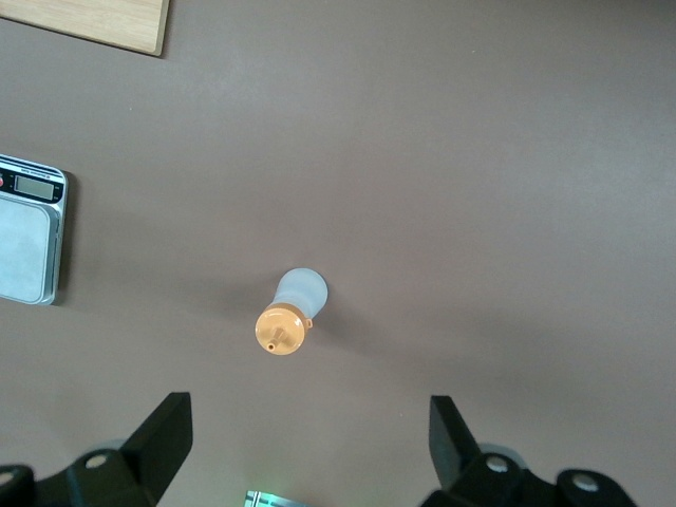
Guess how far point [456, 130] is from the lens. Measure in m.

0.530 m

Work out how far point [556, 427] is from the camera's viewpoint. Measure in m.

0.599 m

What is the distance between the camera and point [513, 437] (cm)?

60.7 cm

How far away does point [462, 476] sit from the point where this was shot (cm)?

10.3 cm

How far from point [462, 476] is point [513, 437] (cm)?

59.4 cm

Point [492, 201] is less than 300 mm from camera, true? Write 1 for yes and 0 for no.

0

